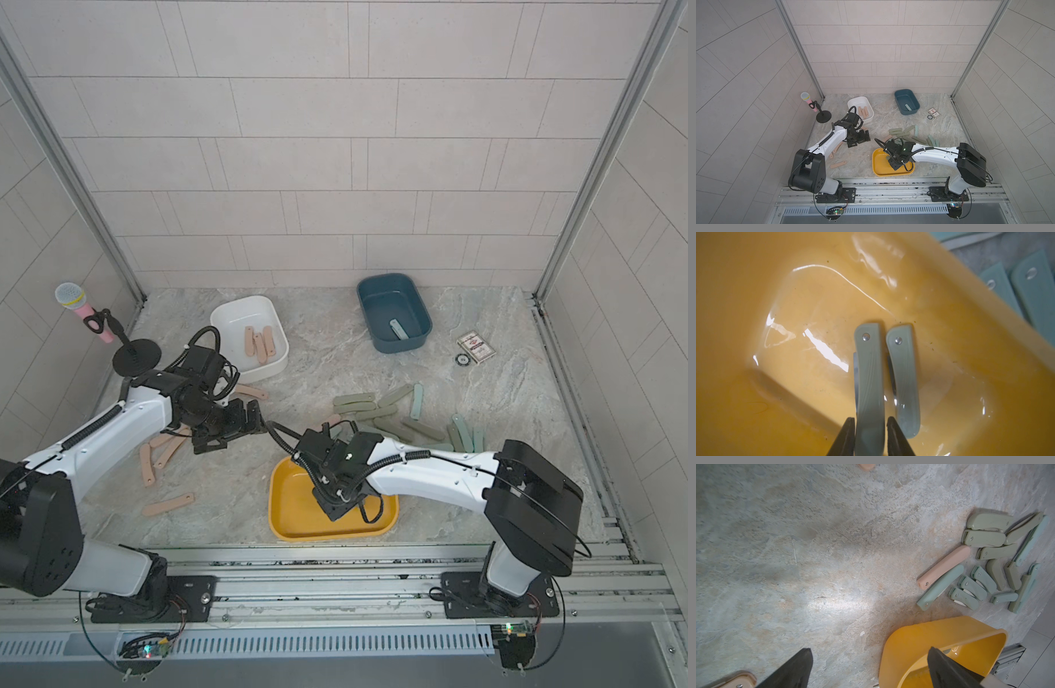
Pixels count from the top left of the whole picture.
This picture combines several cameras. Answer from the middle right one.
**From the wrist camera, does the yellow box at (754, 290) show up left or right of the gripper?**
left

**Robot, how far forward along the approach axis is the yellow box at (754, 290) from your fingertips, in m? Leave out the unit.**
0.038

